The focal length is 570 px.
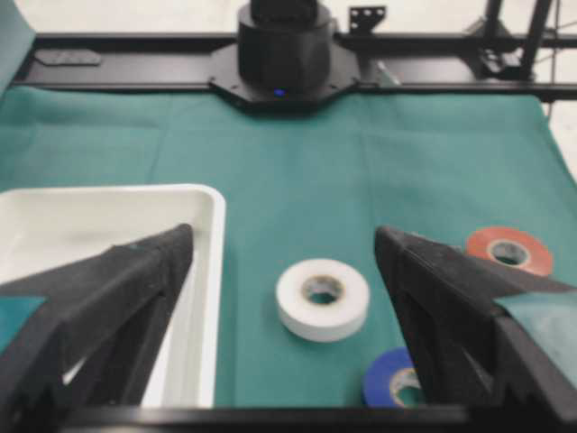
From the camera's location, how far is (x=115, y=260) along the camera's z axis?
4.82 inches

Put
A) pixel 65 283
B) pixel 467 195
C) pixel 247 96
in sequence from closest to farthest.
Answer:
pixel 65 283
pixel 467 195
pixel 247 96

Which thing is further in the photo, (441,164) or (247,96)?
(247,96)

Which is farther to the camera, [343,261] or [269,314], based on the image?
[343,261]

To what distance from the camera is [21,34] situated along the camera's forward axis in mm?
848

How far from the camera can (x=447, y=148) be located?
0.68 m

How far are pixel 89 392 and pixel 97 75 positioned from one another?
76.7 centimetres

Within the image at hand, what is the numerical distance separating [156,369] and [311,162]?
0.31 metres

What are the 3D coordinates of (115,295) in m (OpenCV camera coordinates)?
(-0.031, 0.016, 0.107)

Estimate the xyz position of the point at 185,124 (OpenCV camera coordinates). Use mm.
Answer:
(-118, -109, 716)

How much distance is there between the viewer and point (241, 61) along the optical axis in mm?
756

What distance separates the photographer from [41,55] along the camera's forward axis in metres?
0.87

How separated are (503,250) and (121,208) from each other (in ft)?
1.17

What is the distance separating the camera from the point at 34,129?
710mm

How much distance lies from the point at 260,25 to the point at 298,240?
30.8 centimetres

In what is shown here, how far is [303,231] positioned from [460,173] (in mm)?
204

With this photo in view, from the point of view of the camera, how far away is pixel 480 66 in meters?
0.85

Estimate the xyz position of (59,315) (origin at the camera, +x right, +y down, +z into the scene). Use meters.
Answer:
(-0.035, 0.017, 0.092)

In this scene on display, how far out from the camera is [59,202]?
1.761 feet

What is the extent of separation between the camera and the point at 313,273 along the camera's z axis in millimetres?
491

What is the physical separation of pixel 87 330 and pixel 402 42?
2.917 feet

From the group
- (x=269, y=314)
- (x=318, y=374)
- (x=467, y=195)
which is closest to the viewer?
(x=318, y=374)

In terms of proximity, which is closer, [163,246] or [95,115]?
[163,246]
